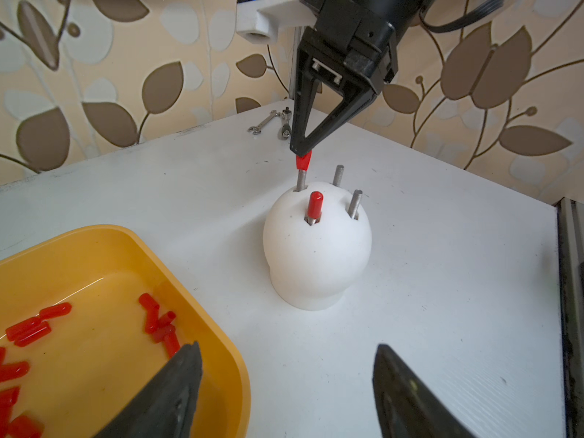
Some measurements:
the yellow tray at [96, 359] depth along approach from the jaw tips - 8.1 centimeters.
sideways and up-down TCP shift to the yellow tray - 17.3 centimeters to the left, then 11.9 centimeters down.
